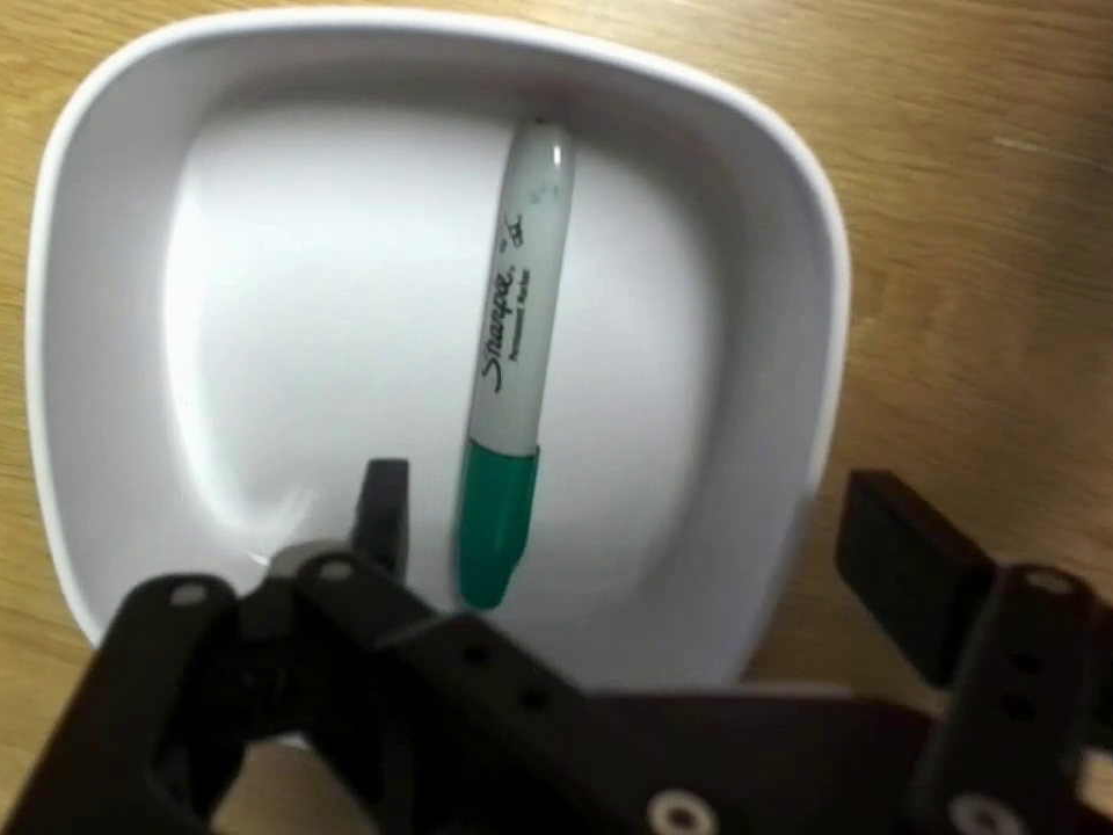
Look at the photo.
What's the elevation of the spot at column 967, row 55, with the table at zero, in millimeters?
0
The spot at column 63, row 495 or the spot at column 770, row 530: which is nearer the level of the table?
spot at column 770, row 530
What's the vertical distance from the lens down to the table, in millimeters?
238
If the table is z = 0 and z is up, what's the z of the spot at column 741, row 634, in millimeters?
43
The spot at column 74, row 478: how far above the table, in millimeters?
56
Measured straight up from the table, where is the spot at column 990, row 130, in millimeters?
0
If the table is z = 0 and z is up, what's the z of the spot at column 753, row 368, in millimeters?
17
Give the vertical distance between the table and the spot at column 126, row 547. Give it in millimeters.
41
